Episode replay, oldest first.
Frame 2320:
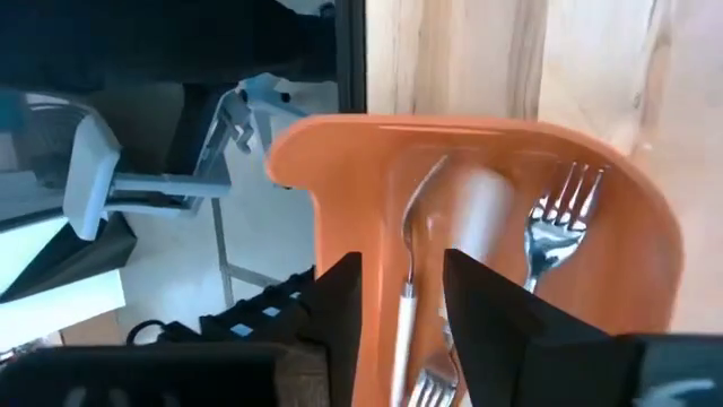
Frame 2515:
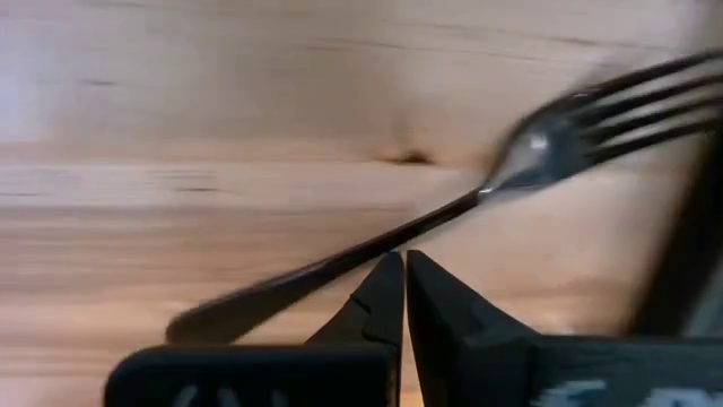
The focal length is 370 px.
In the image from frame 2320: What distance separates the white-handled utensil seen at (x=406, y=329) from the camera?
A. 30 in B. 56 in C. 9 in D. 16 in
C
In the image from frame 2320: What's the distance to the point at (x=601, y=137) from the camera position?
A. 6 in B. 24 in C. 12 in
A
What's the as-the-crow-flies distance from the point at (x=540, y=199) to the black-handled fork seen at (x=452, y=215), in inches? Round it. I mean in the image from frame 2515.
1 in
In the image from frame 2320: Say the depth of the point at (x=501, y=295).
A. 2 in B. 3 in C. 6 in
B
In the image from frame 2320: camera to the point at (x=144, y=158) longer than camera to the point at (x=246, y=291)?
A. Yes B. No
B
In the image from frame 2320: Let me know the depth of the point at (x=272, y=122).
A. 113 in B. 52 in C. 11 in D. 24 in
B
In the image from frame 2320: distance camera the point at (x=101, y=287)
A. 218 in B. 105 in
B
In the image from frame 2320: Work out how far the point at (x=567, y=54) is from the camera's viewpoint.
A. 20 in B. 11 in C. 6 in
C
